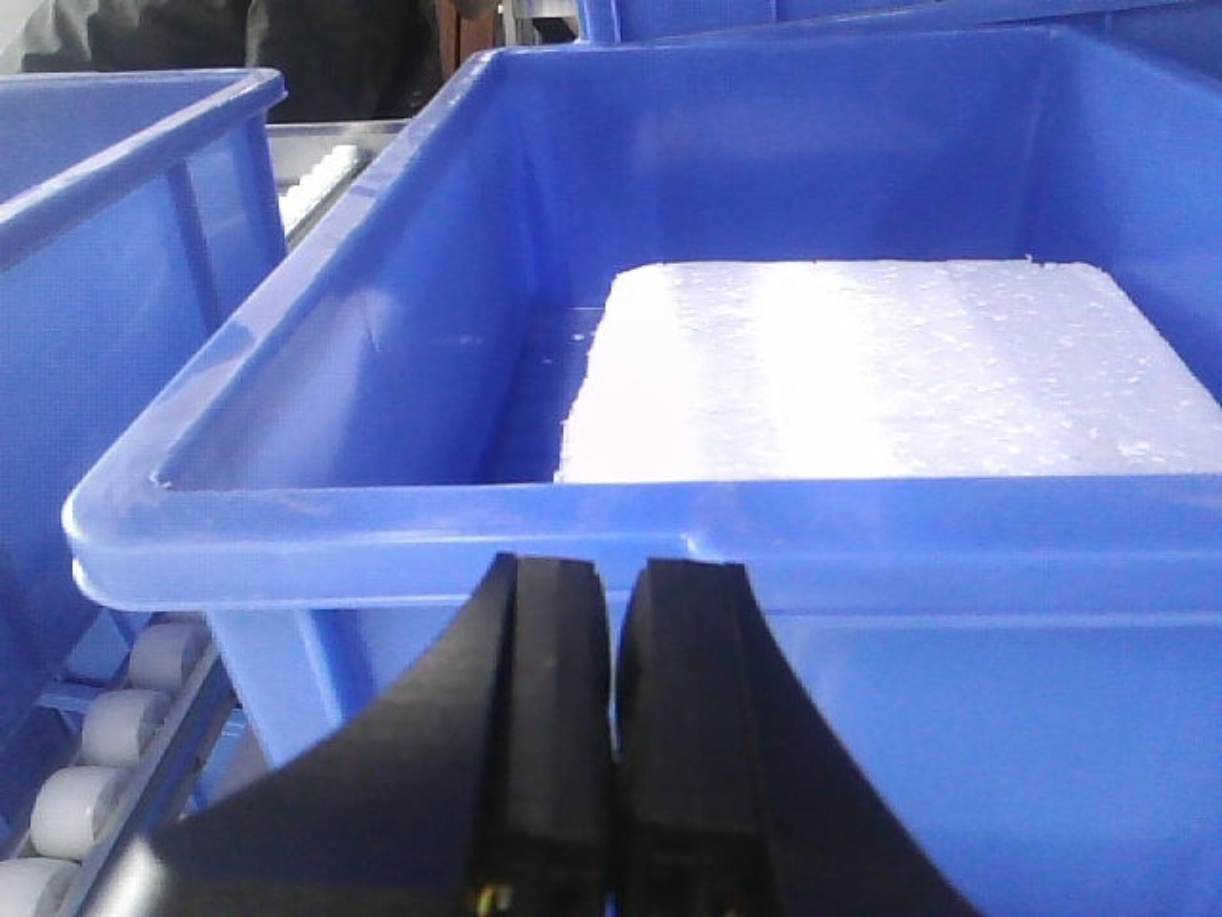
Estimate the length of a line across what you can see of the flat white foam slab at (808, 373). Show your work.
True size ≈ 24.3 cm
Opposite edges: (587, 373), (1192, 373)
Size in pixels = 1192 − 587 = 605 px
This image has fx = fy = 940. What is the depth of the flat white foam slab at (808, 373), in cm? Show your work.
Depth = focal length × true size ÷ size in pixels = 940 × 24.3 ÷ 605 = 37.8 cm
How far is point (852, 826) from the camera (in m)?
0.07
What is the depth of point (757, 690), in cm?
8.9
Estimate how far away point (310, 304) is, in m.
0.26
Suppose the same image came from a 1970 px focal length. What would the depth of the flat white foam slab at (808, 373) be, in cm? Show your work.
Depth = focal length × true size ÷ size in pixels = 1970 × 24.3 ÷ 605 = 79.1 cm
